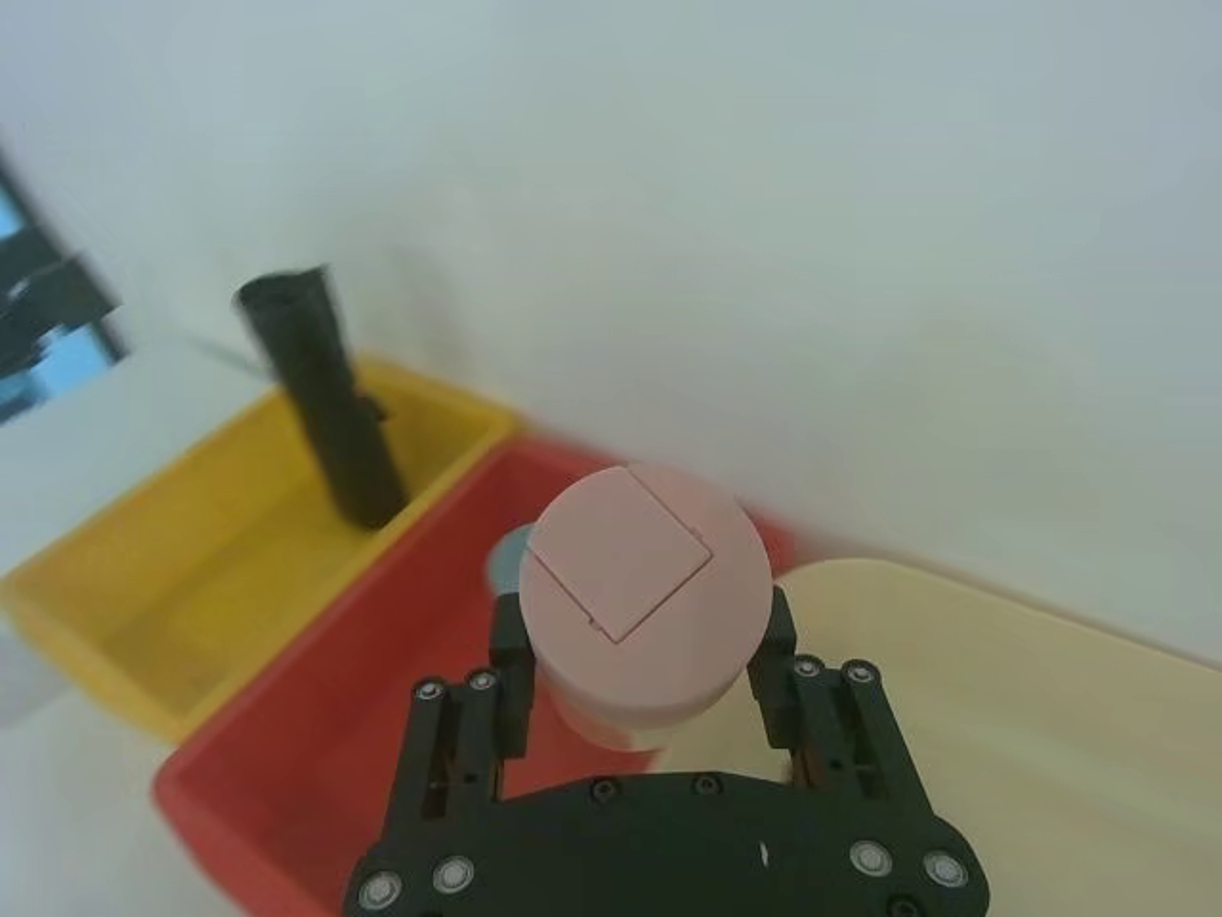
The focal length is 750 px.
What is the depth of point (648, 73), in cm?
27.3
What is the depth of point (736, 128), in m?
0.266
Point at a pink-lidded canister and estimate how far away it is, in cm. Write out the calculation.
Position in the image: (646, 574)
Edges: (561, 496), (719, 698)
Span in the image = √((719 - 561)² + (698 - 496)²) = 256 px
Actual span ≈ 5.2 cm
Depth = focal length × actual span / span in the image = 750 × 5.2 / 256 = 15.2 cm
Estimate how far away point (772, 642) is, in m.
0.156
